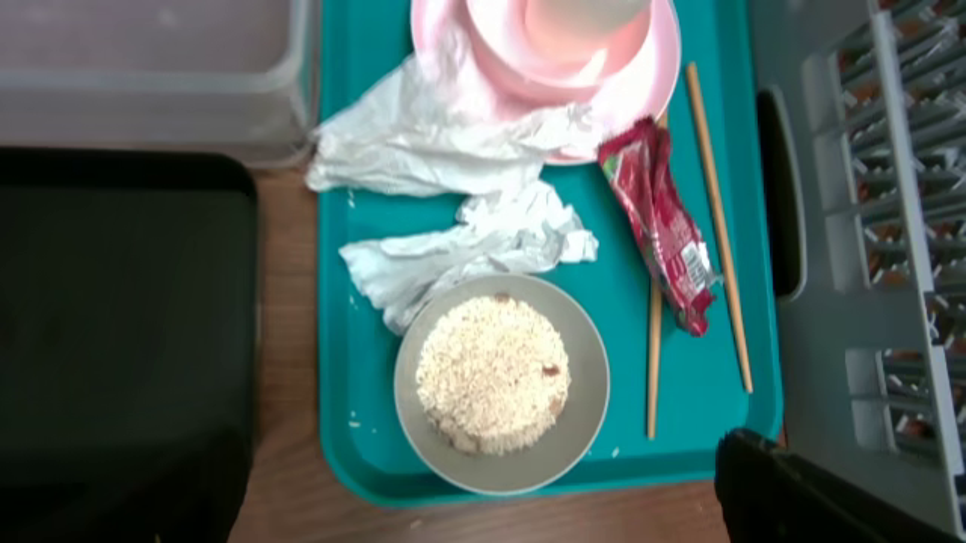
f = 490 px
Q: Which lies at a greater distance from the gripper's fingertips, the pink plate seen at (631, 97) or the red sauce packet?
A: the pink plate
Q: If the pink bowl seen at (548, 82) stays put, must the gripper move to the right to align with it? (Y/N)
A: Y
